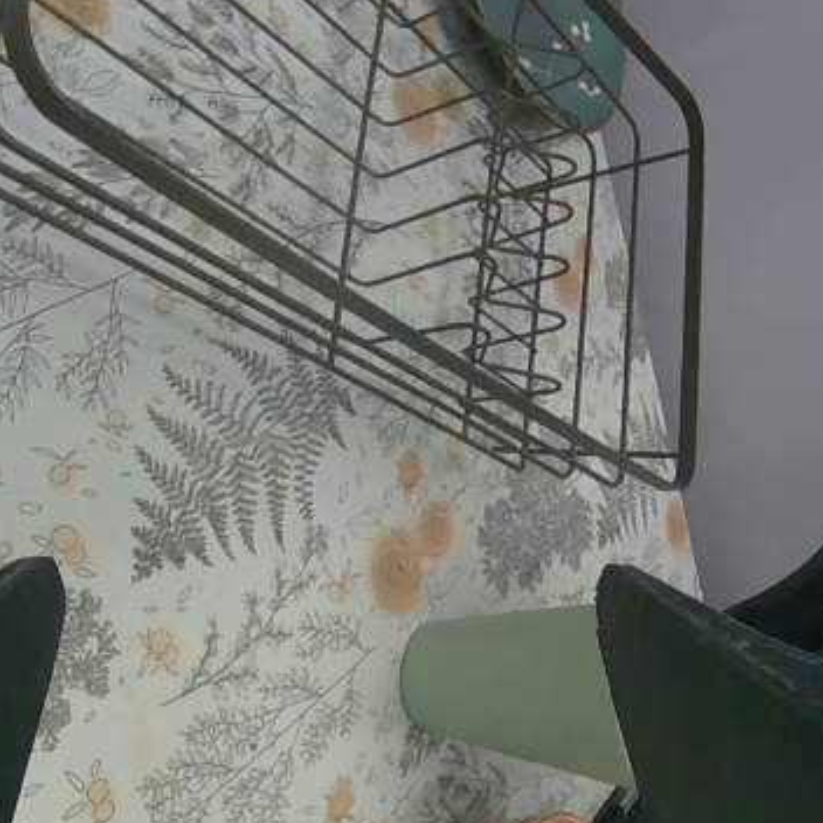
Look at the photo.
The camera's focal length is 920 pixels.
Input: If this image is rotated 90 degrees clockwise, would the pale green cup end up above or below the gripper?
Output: below
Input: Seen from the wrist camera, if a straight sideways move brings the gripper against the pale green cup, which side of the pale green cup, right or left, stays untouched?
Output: right
